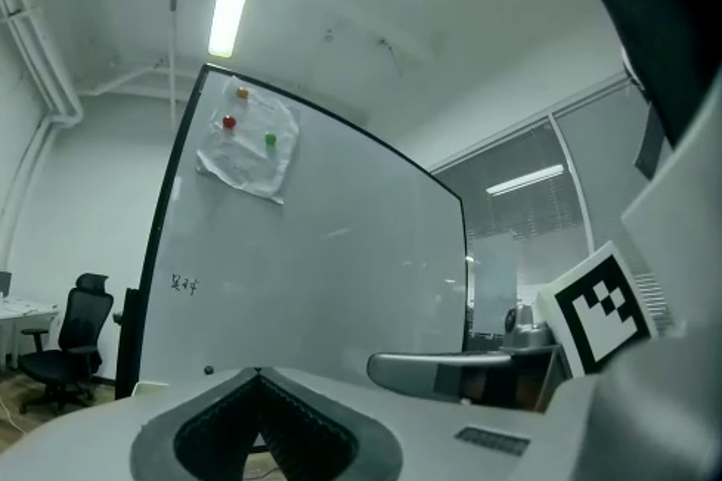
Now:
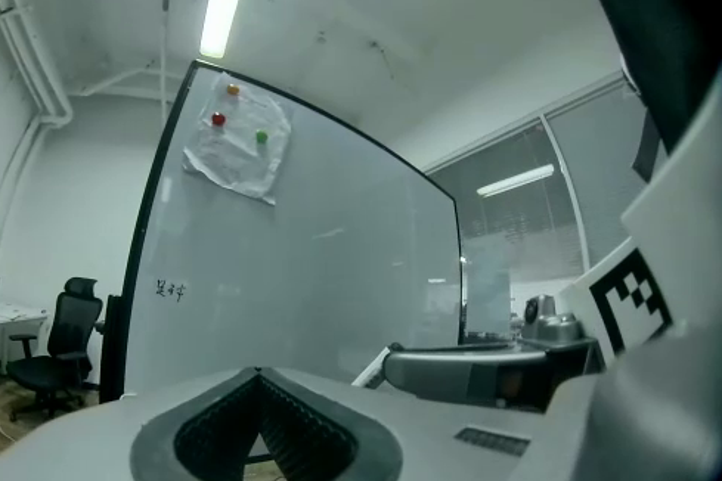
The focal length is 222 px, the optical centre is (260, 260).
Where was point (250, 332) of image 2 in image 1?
[258, 327]
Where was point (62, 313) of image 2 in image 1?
[73, 308]
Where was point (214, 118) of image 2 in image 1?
[225, 121]
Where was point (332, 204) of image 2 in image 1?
[339, 204]
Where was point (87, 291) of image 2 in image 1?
[99, 287]
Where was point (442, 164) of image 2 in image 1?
[449, 163]
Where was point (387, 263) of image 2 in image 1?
[393, 262]
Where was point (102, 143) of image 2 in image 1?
[112, 142]
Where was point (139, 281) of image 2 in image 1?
[155, 275]
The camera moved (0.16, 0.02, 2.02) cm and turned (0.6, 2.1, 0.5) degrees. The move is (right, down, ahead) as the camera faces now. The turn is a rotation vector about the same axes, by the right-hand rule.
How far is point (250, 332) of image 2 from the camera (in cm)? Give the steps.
Match in image 1: (258, 327)
Lens distortion: small
With the camera's turn undone = (258, 327) rotated by (-0.6, -2.1, -0.5) degrees = (250, 330)
Parallax in y = 330 - 332 = -2 px, too small to triangulate
Depth ≈ 40.8 cm
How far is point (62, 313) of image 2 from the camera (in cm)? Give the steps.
Match in image 1: (73, 308)
Lens distortion: too large to triangulate
Depth ≈ 146.8 cm
